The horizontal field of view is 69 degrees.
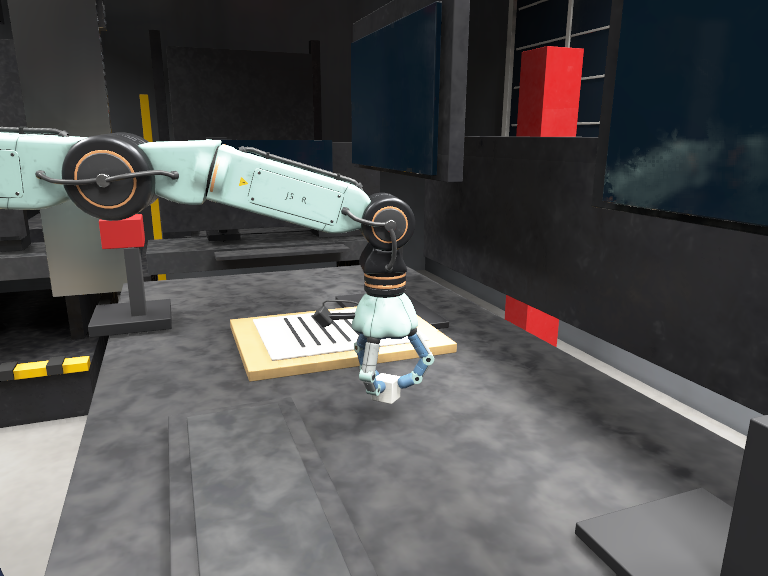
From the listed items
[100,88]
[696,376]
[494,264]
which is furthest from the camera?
[100,88]

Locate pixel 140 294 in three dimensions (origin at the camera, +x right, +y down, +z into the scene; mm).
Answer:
(-524, 14, 1209)

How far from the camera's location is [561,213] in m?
1.077

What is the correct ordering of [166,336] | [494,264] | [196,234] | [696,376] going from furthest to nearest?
[196,234] → [494,264] → [166,336] → [696,376]

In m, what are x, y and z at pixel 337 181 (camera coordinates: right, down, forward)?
(-0.061, -0.139, 0.734)

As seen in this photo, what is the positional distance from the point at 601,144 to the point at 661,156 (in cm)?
10.4

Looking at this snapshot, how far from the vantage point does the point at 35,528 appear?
1.785 meters

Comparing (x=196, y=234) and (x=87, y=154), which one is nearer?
(x=87, y=154)

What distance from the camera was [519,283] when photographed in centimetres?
123.0

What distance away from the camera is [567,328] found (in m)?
3.397

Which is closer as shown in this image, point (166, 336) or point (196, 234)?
point (166, 336)

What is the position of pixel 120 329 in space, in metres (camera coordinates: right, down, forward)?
(-0.550, 0.087, 1.174)

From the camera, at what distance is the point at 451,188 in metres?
1.488

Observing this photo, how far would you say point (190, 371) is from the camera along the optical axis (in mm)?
1007

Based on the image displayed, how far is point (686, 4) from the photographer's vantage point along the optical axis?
1.654 ft

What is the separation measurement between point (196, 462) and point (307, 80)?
3225 mm

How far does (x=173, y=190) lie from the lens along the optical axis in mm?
694

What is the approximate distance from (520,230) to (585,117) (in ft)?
6.969

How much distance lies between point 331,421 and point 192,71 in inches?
119.48

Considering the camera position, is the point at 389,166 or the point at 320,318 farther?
the point at 389,166

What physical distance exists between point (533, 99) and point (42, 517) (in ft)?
8.413

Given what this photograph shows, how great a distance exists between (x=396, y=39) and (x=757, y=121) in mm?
804

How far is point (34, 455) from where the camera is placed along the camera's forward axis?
2.190 metres
